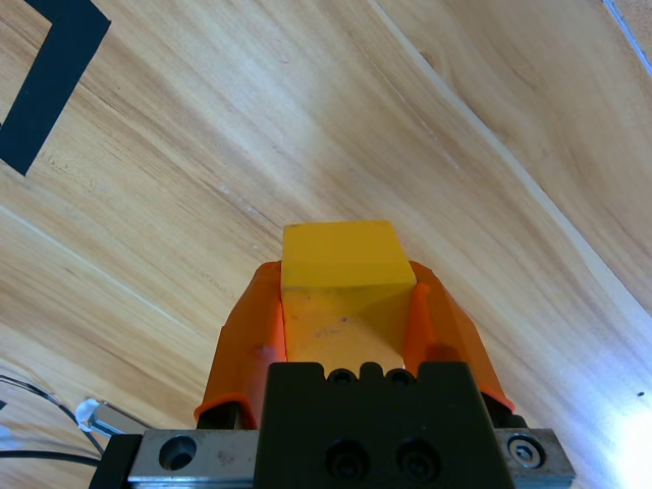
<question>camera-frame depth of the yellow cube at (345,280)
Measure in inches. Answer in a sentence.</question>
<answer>The camera sees the yellow cube at (345,280) at a depth of 5.0 inches.</answer>
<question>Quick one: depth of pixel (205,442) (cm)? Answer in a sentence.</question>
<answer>The distance from the camera to pixel (205,442) is 7.8 centimeters.</answer>
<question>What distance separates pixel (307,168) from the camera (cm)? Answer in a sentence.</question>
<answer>Pixel (307,168) is at a depth of 21.1 centimeters.</answer>
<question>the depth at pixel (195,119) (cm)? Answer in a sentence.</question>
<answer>In this image, the depth of pixel (195,119) is roughly 20.1 centimeters.</answer>
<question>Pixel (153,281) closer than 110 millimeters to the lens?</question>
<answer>no</answer>
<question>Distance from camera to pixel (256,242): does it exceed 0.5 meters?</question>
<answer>no</answer>
